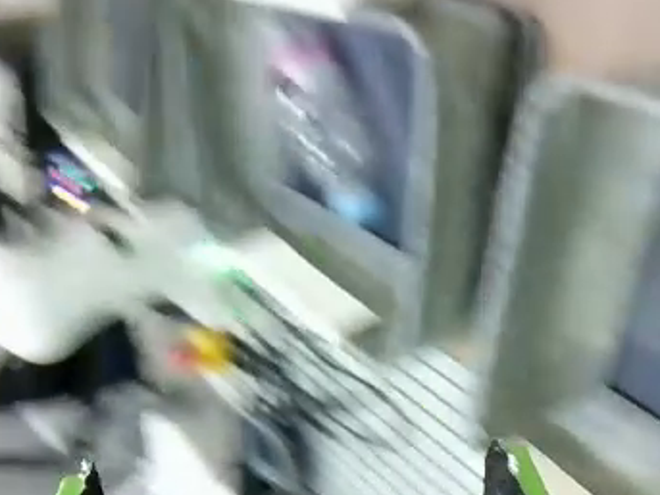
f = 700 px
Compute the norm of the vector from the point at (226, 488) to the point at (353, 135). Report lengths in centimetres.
70.0

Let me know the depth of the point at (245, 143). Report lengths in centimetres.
61.9

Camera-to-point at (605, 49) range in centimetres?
37.2

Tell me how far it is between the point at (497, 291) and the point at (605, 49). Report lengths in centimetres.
15.6

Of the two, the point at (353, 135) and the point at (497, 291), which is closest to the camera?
point at (497, 291)

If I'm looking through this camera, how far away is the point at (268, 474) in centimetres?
105.2

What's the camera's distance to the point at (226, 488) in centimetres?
104.3

